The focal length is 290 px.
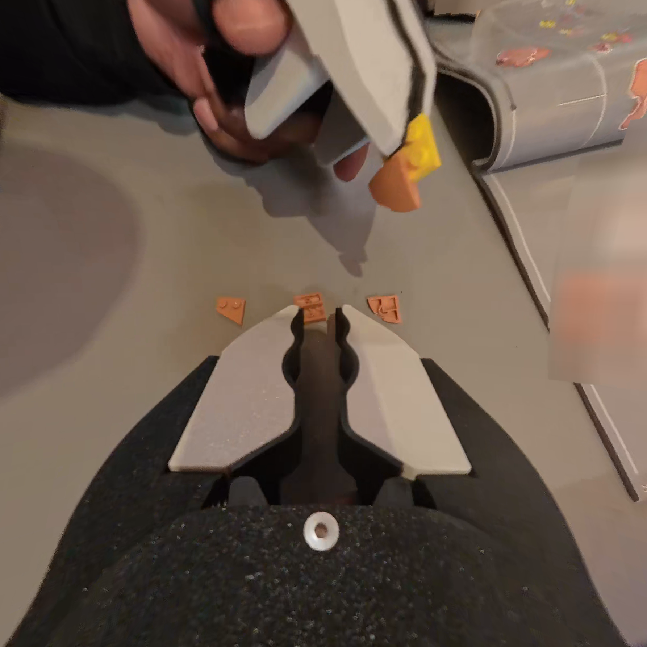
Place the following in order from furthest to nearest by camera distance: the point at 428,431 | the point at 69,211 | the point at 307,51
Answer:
the point at 69,211 → the point at 307,51 → the point at 428,431

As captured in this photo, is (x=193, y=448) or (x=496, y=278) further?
(x=496, y=278)

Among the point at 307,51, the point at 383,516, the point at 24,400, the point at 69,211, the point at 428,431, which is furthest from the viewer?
the point at 69,211

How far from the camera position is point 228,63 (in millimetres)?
129

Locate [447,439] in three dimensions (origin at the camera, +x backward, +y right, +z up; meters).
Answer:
(-0.069, 0.030, -0.028)

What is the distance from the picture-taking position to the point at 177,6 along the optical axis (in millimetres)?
133

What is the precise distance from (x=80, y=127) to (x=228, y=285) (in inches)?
6.94

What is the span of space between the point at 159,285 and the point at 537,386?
0.215 meters

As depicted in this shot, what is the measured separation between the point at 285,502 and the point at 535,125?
0.233 meters

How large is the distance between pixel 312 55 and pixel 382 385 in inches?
3.98

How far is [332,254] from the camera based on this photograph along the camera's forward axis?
177 mm

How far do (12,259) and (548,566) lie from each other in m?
0.281

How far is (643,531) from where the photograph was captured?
129 mm

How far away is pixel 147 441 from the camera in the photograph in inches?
2.63

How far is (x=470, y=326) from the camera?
160mm

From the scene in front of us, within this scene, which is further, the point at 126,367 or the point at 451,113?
the point at 451,113

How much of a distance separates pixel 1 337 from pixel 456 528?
0.241 metres

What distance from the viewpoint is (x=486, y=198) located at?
18.5 centimetres

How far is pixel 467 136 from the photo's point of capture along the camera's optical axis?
0.200 m

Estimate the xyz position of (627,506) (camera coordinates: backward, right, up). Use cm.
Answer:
(-13.2, 13.8, -8.3)

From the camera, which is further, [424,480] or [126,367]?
[126,367]

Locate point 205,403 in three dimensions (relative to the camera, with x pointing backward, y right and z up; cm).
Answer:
(-7.7, -3.1, -2.1)

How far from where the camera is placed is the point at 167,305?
0.170 m
